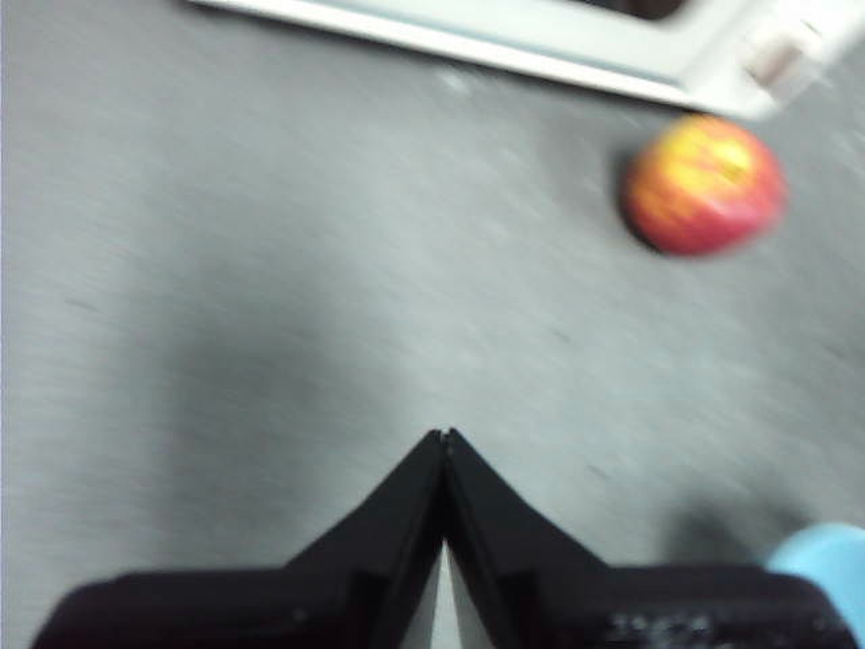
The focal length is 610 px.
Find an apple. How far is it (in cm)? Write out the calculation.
Pixel: (703, 184)
Endpoints: (658, 138), (745, 241)
Span in the image = sqrt((745 - 658)**2 + (241 - 138)**2) = 135 px
True span ~ 7.3 cm
Distance = focal length * true span / span in the image = 610 * 7.3 / 135 = 33.0 cm
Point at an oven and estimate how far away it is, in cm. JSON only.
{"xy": [568, 47], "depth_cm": 35.0}
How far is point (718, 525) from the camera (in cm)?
30.5
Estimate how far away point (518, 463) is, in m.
0.280
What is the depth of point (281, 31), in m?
0.334
